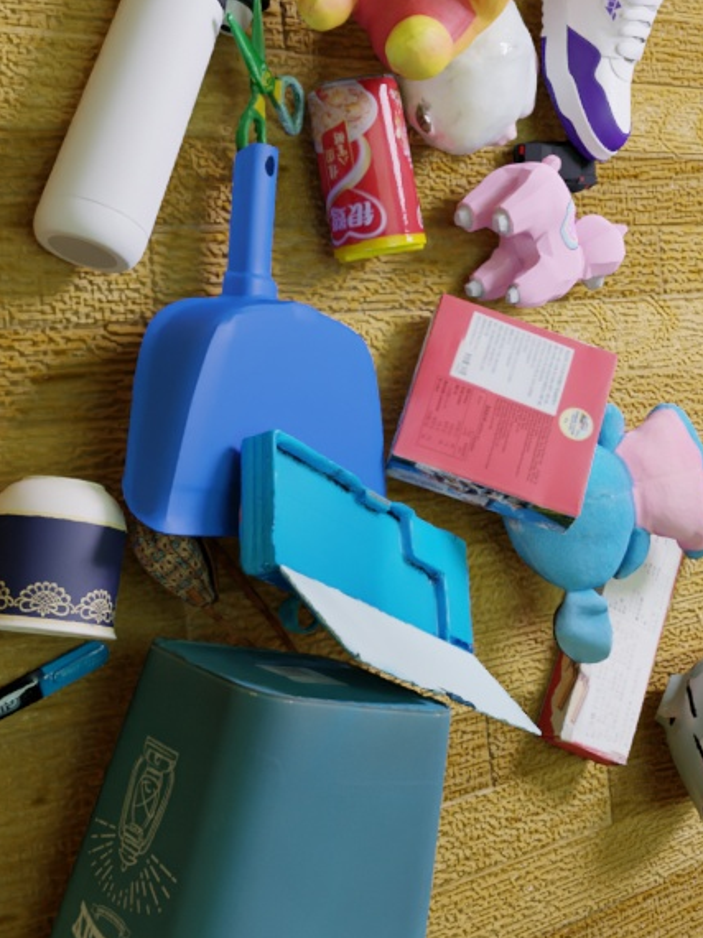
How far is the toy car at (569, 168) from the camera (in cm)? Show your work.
Opposite edges: (522, 143), (596, 183)
True span ≈ 6.9 cm
Span in pixels = √((596 − 522)² + (183 − 143)²) = 84 px
Focal length ≈ 1510 px
Depth = focal length × true span ÷ span in pixels = 1510 × 6.9 ÷ 84 = 124.0 cm
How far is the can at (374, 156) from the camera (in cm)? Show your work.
Opposite edges: (347, 78), (379, 256)
True span ≈ 13.0 cm
Span in pixels = √((379 − 347)² + (256 − 78)²) = 181 px
Depth = focal length × true span ÷ span in pixels = 1510 × 13.0 ÷ 181 = 108.5 cm
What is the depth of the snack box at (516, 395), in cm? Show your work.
Opposite edges: (411, 380), (598, 440)
True span ≈ 14.4 cm
Span in pixels = √((598 − 411)² + (440 − 380)²) = 196 px
Depth = focal length × true span ÷ span in pixels = 1510 × 14.4 ÷ 196 = 110.9 cm
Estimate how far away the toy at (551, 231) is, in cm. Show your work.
Opposite edges: (458, 226), (625, 226)
True span ≈ 13.2 cm
Span in pixels = 625 − 458 = 167 px
Depth = focal length × true span ÷ span in pixels = 1510 × 13.2 ÷ 167 = 119.4 cm
